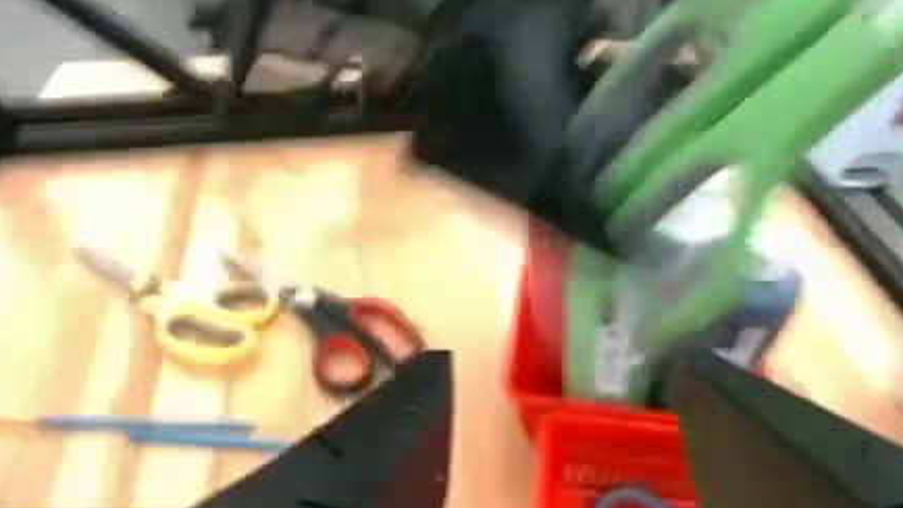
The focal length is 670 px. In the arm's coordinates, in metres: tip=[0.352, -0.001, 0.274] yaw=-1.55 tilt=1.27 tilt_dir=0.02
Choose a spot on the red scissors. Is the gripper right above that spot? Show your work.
Red scissors: at (367, 338)
Spot straight below the gripper: below the picture
Offset right in the picture ~ -0.101 m
Offset up in the picture ~ 0.251 m
Picture right, in the arm's axes = (cos(yaw), sin(yaw)) = (cos(-1.55), sin(-1.55)) = (0.021, -1.000)
Picture up, in the arm's axes = (-sin(yaw), cos(yaw)) = (1.000, 0.021)
Move = offset right * picture right + offset up * picture up = -0.101 * (0.021, -1.000) + 0.251 * (1.000, 0.021) = (0.249, 0.106) m
Goal = tip + move = (0.352, -0.001) + (0.249, 0.106) = (0.601, 0.105) m
Distance to move = sqrt(0.249**2 + 0.106**2) = 0.271 m
Lined up (within 0.02 m)? 0.271 >= 0.02, so no
